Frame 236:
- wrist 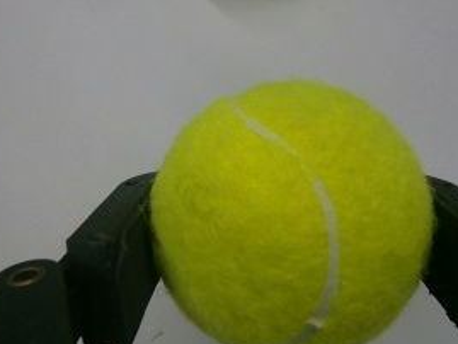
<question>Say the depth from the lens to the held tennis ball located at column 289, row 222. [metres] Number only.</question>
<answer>0.065</answer>
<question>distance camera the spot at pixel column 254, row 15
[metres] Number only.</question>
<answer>0.242</answer>
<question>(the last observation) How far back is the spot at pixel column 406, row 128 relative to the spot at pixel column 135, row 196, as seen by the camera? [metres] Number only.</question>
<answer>0.117</answer>
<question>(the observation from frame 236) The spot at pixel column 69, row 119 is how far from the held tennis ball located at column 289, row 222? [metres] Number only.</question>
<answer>0.183</answer>
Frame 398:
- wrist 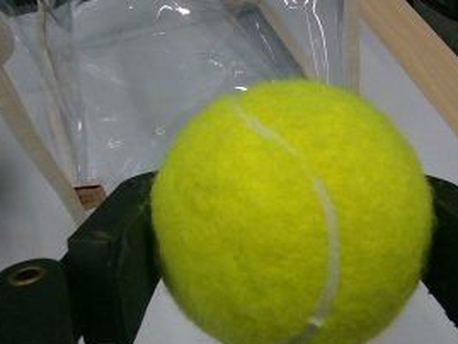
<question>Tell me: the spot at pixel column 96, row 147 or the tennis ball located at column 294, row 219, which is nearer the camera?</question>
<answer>tennis ball located at column 294, row 219</answer>
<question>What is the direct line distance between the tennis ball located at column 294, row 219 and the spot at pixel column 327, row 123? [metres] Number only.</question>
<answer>0.021</answer>
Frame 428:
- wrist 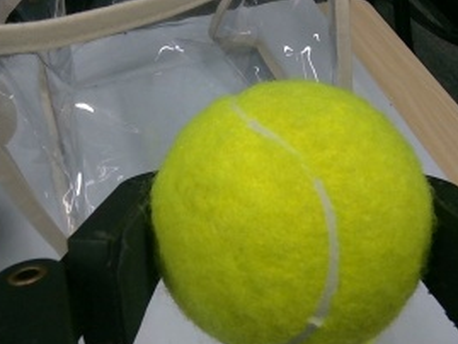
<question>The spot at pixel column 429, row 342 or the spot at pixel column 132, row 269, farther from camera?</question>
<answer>spot at pixel column 429, row 342</answer>
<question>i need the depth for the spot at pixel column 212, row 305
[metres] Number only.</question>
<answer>0.074</answer>
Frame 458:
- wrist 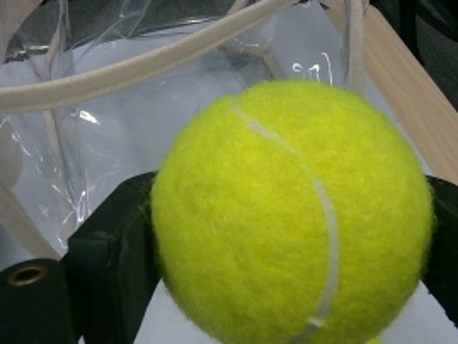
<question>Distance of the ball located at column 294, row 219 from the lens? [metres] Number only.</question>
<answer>0.066</answer>
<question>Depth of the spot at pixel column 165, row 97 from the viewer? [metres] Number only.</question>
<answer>0.396</answer>
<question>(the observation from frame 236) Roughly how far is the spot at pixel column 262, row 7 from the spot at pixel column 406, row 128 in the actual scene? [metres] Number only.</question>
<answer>0.122</answer>
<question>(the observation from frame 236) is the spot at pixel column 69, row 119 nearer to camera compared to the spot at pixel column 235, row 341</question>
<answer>Nope</answer>
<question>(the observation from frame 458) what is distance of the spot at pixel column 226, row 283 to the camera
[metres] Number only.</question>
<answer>0.070</answer>
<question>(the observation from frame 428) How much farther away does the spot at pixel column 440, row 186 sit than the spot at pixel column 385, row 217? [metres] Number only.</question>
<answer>0.022</answer>
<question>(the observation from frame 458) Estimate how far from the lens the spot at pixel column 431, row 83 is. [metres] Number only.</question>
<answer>0.456</answer>
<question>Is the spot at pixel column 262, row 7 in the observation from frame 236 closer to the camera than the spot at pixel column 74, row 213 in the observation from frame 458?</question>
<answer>Yep</answer>
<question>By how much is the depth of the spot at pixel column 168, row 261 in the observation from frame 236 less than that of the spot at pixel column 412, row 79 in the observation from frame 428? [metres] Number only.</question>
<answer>0.375</answer>
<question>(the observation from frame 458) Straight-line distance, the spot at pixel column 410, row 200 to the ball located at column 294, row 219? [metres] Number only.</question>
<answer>0.026</answer>
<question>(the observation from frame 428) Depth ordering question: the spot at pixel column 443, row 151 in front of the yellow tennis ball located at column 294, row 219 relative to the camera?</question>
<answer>Nope</answer>
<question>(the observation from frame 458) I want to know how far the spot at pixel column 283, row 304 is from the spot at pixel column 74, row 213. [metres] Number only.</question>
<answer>0.303</answer>
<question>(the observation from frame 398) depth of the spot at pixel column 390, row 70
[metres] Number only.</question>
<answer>0.391</answer>
